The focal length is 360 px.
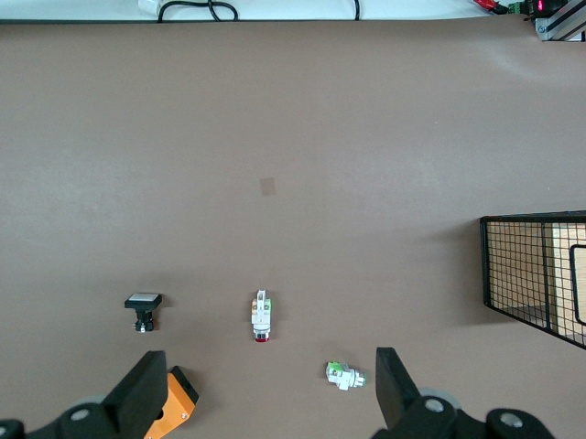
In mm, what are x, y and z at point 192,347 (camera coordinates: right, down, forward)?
(-177, 213, 608)

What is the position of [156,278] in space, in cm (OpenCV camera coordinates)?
(-23.9, 9.4, 60.4)

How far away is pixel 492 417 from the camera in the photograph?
0.098 m

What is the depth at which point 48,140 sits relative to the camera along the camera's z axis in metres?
0.594

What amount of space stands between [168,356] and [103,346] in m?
0.112

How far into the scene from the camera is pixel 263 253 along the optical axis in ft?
1.994

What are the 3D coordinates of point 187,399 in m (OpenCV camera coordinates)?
(-0.175, 0.284, 0.568)

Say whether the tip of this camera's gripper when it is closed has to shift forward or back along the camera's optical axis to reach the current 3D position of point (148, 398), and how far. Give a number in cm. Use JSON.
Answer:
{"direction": "back", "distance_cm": 3.3}

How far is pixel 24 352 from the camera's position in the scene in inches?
23.64

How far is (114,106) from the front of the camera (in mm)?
595

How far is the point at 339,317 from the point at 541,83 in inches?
21.27

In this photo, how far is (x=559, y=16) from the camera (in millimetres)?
580

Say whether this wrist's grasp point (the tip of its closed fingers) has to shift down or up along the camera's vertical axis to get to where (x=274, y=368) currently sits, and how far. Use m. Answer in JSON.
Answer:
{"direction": "down", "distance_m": 0.188}

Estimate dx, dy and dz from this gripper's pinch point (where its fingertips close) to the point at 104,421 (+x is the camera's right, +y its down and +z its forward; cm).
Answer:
(-4.4, -0.6, -6.4)

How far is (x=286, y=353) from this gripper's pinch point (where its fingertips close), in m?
0.477

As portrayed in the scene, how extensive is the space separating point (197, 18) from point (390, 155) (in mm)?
401

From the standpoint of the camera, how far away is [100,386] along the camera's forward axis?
605 millimetres

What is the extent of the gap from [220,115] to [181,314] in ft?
1.133

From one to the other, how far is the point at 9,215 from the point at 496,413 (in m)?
0.736

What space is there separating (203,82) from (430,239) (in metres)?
0.472

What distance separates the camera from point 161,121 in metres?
0.598

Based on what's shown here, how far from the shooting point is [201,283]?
606 millimetres
